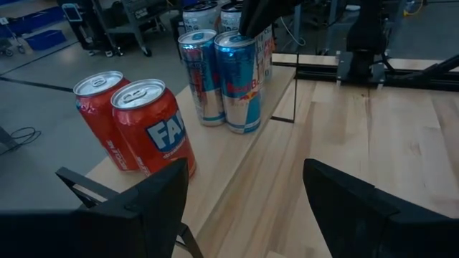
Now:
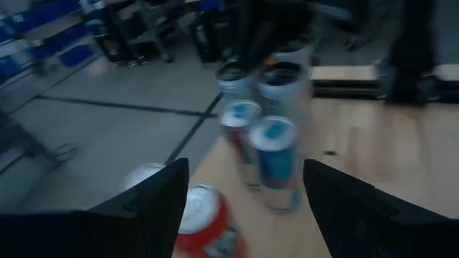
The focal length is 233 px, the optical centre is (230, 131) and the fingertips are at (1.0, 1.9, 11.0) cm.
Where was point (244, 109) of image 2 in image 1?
[203, 34]
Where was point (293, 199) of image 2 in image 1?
[253, 116]
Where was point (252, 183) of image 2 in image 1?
[211, 114]
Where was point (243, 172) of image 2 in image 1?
[203, 101]
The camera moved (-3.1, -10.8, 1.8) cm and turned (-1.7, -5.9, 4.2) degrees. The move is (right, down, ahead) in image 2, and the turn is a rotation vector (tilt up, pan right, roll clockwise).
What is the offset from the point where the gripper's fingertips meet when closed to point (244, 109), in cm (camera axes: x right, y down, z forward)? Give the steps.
Match in image 1: (203, 34)
Lens distortion: small
Without the rotation = (203, 34) rotated by (1.7, 5.9, -4.2) degrees = (220, 28)
Shift in y = 28 - 109 = -81 px
Pixels from centre = 28 - 131 = -103 px
Depth = (focal length × move down - pixels from centre × move ahead) / shift = (233 × (-10.8) - (-103) × 1.8) / (-81) = (-2516.4 - (-185.4)) / (-81) = -2331 / (-81) = 28.8 cm
Right of the camera = (x - centre x) × depth / focal length = (244 - 230) × 28.8 / 233 = 1.7 cm
Down from the camera = (y - centre y) × depth / focal length = (109 - 131) × 28.8 / 233 = -2.7 cm
From the fingertips = (right, down, depth) - fingertips = (1.7, -2.7, 28.8) - (1.0, 1.9, 11.0) = (0.7, -4.6, 17.8) cm
Would closing now pinch that exact spot? no
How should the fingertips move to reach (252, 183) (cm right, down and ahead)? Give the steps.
Match in image 1: (211, 114)
Lens distortion: small
Without the rotation = (211, 114) rotated by (1.7, 5.9, -4.2) degrees = (234, 108)
Shift in y = 108 - 183 = -75 px
Pixels from centre = 108 - 131 = -23 px
Depth = (focal length × move down - pixels from centre × move ahead) / shift = (233 × (-10.8) - (-23) × 1.8) / (-75) = (-2516.4 - (-41.4)) / (-75) = -2475 / (-75) = 33.0 cm
Right of the camera = (x - centre x) × depth / focal length = (252 - 230) × 33.0 / 233 = 3.1 cm
Down from the camera = (y - centre y) × depth / focal length = (183 - 131) × 33.0 / 233 = 7.4 cm
From the fingertips = (right, down, depth) - fingertips = (3.1, 7.4, 33.0) - (1.0, 1.9, 11.0) = (2.1, 5.5, 22.0) cm
Would closing now pinch that exact spot? no
